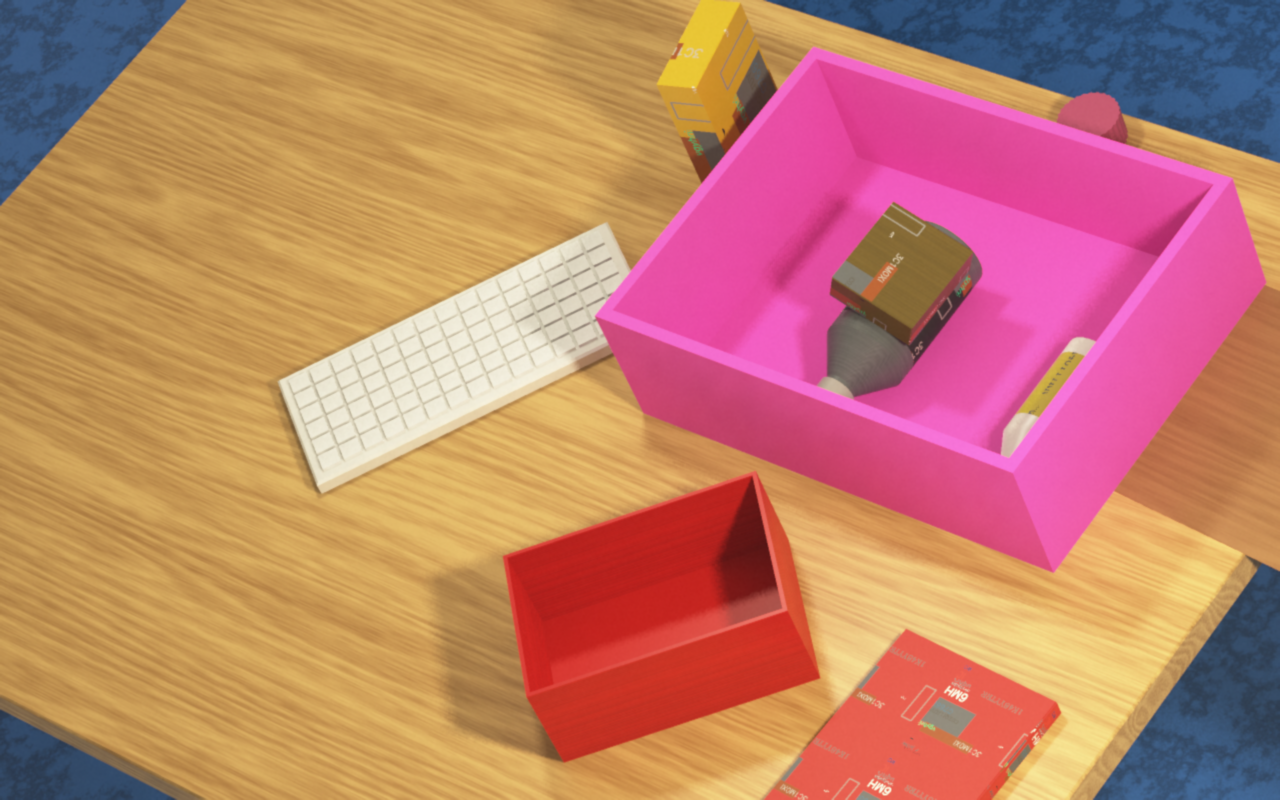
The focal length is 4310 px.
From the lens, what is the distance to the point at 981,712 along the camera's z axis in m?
3.092

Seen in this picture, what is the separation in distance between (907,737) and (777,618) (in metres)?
0.127

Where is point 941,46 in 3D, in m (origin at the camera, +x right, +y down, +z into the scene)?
(0.328, -0.385, 4.692)

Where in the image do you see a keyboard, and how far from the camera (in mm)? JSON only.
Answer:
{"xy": [455, 359], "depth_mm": 3490}

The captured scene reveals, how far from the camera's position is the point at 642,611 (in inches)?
128.73

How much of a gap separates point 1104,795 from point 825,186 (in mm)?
788

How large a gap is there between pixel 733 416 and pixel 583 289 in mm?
244

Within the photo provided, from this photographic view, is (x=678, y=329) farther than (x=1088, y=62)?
No

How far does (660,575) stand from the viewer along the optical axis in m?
3.277

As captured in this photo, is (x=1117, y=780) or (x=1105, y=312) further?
(x=1117, y=780)

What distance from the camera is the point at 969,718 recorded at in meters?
3.092

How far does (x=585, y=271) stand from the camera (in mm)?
3506

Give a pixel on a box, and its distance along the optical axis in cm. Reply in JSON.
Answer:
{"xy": [901, 273], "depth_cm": 328.0}

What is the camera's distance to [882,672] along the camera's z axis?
3.144m

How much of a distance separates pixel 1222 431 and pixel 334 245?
2.733 ft

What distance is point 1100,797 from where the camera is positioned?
3988 mm

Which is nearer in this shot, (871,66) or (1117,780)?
(871,66)

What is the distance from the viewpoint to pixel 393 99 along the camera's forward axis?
3738 millimetres

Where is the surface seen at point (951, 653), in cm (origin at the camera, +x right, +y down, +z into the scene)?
(22.7, 18.4, 313.5)
